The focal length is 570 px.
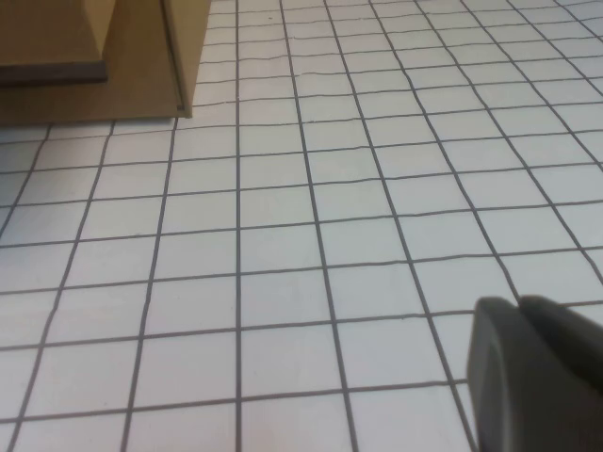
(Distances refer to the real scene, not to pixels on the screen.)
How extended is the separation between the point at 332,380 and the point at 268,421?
34 millimetres

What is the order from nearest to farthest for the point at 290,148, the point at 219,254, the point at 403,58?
the point at 219,254 < the point at 290,148 < the point at 403,58

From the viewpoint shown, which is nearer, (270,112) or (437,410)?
(437,410)

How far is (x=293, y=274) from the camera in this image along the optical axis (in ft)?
1.03

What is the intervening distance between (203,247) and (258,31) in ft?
1.05

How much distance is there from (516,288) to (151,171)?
245 millimetres

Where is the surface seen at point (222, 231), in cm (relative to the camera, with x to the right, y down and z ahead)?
(-4.3, -0.1, 34.4)

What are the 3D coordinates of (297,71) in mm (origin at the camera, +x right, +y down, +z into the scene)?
(3, -143, 504)

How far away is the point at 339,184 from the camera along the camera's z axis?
0.38 meters

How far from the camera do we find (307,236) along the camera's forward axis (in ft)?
1.10

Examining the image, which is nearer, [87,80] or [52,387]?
[52,387]

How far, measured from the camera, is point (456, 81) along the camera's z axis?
18.83 inches

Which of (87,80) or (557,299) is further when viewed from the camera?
(87,80)

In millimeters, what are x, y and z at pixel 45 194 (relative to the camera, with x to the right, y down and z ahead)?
(-163, -25, 377)

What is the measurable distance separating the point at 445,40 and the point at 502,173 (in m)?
0.22

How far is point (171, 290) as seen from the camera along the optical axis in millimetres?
307

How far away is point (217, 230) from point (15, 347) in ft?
0.41

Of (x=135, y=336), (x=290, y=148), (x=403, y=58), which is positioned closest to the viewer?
(x=135, y=336)

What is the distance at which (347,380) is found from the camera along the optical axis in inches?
10.26

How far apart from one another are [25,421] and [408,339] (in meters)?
0.18

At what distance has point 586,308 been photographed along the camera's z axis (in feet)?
0.95

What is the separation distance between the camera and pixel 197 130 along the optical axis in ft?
1.42

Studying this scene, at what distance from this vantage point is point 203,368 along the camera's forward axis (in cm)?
26.9
